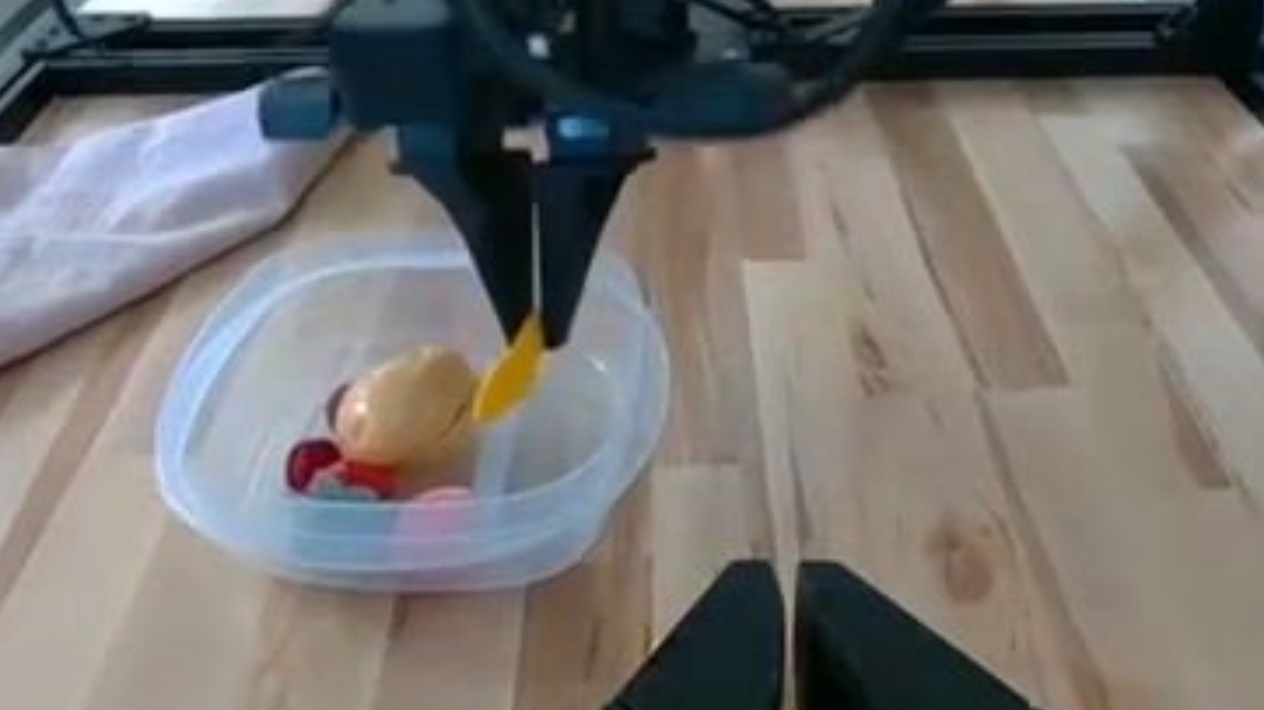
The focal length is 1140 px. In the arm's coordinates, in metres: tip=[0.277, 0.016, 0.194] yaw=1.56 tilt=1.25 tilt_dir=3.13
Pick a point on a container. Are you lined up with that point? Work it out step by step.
Container: at (348, 302)
Going straight down, the gripper lands: below the image
Gap right in the image ≈ -0.174 m
Gap up in the image ≈ 0.365 m
Image right, in the arm's axes = (cos(yaw), sin(yaw)) = (cos(1.56), sin(1.56)) = (0.011, 1.000)
Image up, in the arm's axes = (-sin(yaw), cos(yaw)) = (-1.000, 0.011)
Move = gap right * image right + gap up * image up = -0.174 * (0.011, 1.000) + 0.365 * (-1.000, 0.011) = (-0.367, -0.170) m
New position = tip + move = (0.277, 0.016) + (-0.367, -0.170) = (-0.090, -0.154) m
Length of the move = sqrt((-0.367)^2 + (-0.170)^2) = 0.404 m
Lined up (within 0.02 m)? 0.404 >= 0.02, so no
